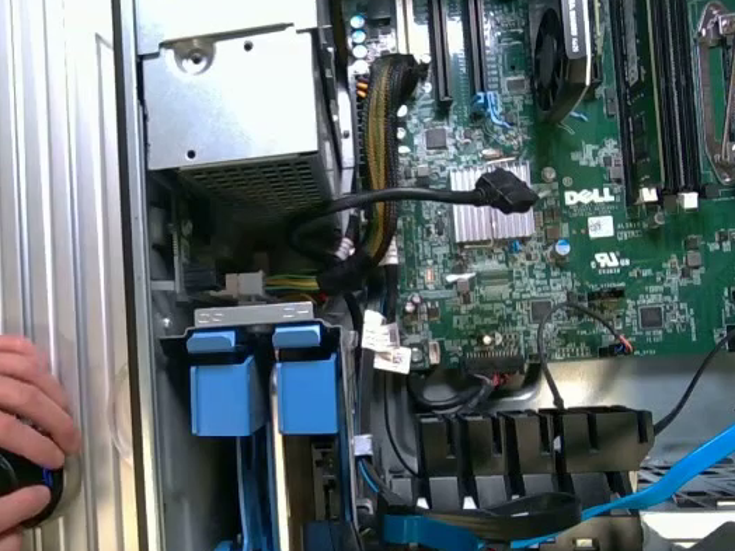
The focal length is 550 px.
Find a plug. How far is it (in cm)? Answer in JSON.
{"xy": [505, 191], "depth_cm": 24.9}
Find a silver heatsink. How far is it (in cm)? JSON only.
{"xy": [477, 225], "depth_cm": 31.4}
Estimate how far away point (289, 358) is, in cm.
20.2
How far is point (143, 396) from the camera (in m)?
0.193
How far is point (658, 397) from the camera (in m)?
0.317
